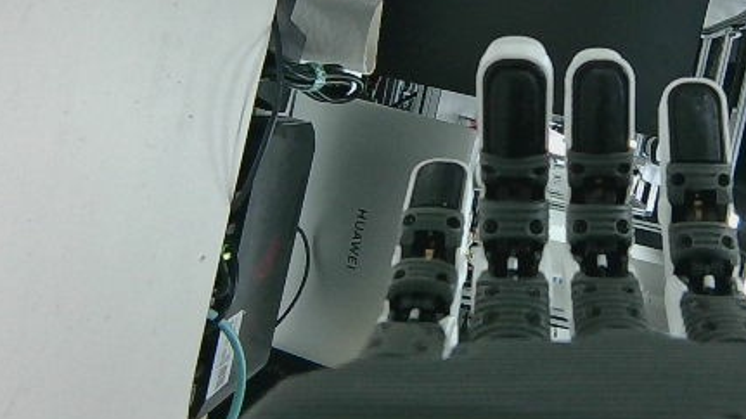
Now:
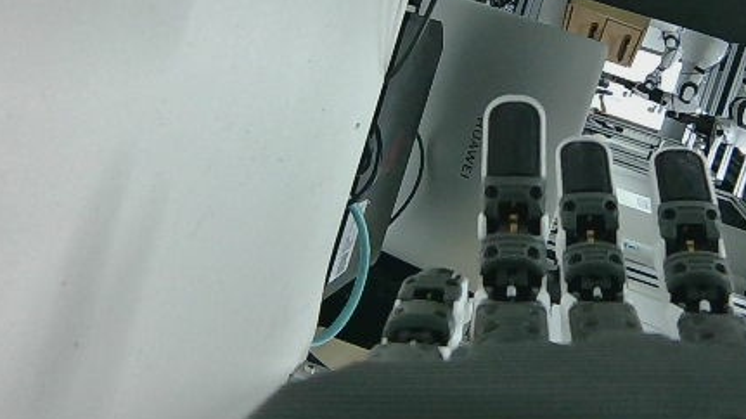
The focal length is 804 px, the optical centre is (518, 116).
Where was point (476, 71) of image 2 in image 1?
[354, 164]
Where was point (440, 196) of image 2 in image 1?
[330, 289]
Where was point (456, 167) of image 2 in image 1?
[341, 259]
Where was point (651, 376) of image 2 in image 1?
on the gripper
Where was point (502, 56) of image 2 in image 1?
[377, 148]
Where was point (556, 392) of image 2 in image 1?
on the gripper
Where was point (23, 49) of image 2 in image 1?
out of view
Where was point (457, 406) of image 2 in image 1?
on the gripper
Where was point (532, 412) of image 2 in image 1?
on the gripper
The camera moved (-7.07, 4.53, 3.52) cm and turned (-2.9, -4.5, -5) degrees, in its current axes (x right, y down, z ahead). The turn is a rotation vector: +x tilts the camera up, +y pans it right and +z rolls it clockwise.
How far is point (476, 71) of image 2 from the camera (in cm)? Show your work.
Same point in image 1: (354, 164)
Lens distortion: small
With the camera's turn undone = (354, 164) rotated by (2.9, 4.5, 5) degrees = (417, 111)
Shift in x = 417 - 476 = -59 px
Pixels from centre = 417 - 518 = -101 px
Depth = (focal length * move right - pixels from centre * move ahead) / shift = (804 * (-7.07) - (-101) * 3.52) / (-59) = (-5684.28 - (-355.52)) / (-59) = -5328.76 / (-59) = 90.3 cm
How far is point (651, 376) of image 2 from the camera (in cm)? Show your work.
Same point in image 1: it moves with the camera, so can't triangulate
Depth: about 8.8 cm
